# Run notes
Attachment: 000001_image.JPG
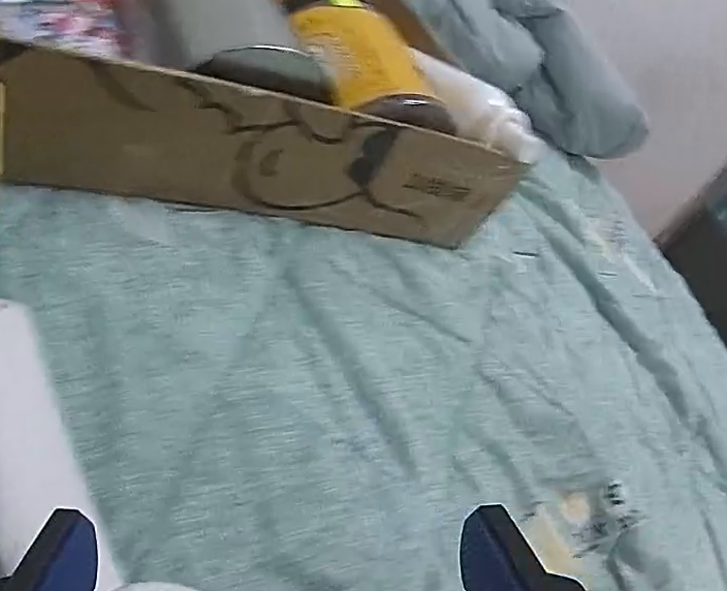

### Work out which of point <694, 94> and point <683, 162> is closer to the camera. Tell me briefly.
Point <694, 94>, it seems.

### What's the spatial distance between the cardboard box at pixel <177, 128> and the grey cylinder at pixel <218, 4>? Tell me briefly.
It's about 2.9 inches.

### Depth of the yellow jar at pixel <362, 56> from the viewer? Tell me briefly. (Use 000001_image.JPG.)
Close to 13.4 inches.

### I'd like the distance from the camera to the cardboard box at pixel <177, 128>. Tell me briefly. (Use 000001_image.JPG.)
Maybe 10.7 inches.

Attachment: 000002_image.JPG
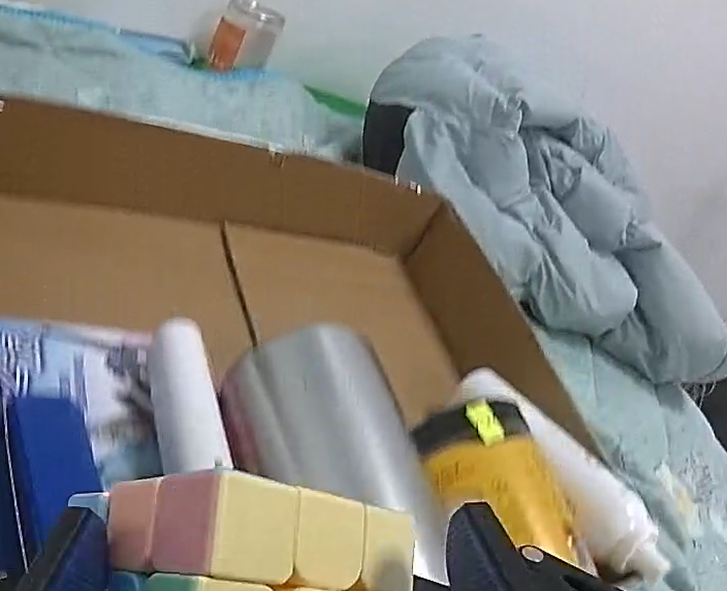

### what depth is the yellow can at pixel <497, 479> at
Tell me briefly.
About 12.8 inches.

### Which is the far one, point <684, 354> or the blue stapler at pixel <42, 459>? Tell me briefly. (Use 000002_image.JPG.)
Point <684, 354> is farther.

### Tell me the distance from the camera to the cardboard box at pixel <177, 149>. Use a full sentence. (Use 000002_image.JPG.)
The camera is 18.3 inches from the cardboard box at pixel <177, 149>.

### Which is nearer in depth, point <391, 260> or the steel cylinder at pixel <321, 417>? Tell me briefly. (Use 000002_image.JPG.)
The steel cylinder at pixel <321, 417> sits closer.

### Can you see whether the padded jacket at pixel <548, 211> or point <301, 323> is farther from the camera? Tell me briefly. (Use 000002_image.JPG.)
The padded jacket at pixel <548, 211> is more distant.

